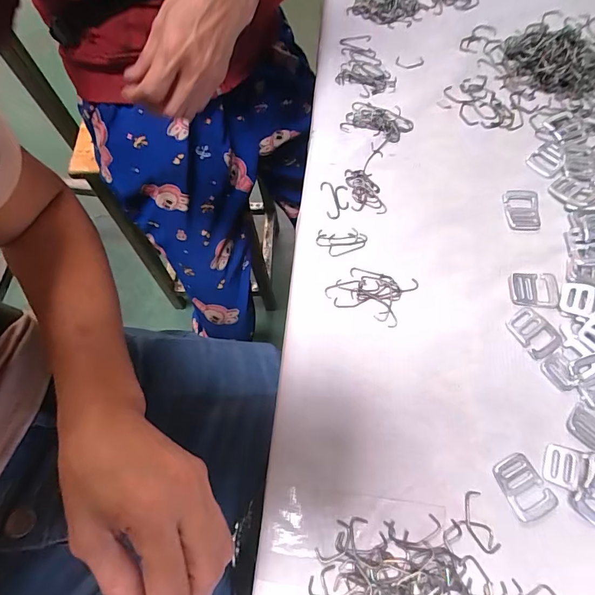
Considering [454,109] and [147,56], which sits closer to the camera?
[147,56]

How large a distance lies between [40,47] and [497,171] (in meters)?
0.74

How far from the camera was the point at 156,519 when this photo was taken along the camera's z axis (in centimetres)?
18.4

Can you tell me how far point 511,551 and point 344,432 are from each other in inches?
5.81

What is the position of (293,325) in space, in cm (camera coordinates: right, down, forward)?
(-0.3, 2.5, 34.6)

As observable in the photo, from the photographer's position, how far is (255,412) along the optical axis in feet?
1.42

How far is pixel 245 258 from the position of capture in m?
0.65

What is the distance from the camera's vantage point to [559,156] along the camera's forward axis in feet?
1.42

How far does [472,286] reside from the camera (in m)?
0.37

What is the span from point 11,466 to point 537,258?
0.47 meters

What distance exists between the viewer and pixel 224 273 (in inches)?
24.29

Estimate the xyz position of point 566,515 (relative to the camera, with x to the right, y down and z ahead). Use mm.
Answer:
(206, 167, 297)

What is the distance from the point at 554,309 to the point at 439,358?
12.1 centimetres

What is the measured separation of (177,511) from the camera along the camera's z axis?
0.637ft

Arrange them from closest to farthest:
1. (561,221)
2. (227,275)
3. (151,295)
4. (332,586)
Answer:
(332,586), (561,221), (227,275), (151,295)

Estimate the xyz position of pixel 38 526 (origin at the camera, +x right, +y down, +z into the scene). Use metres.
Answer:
(-0.181, 0.161, 0.272)

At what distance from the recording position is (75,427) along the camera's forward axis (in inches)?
8.62

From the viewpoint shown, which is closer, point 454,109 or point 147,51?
point 147,51

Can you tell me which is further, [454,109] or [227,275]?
[227,275]

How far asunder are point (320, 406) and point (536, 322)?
0.21m

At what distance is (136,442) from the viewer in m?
0.22

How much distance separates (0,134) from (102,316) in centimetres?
12.5

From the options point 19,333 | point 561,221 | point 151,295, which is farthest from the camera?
point 151,295
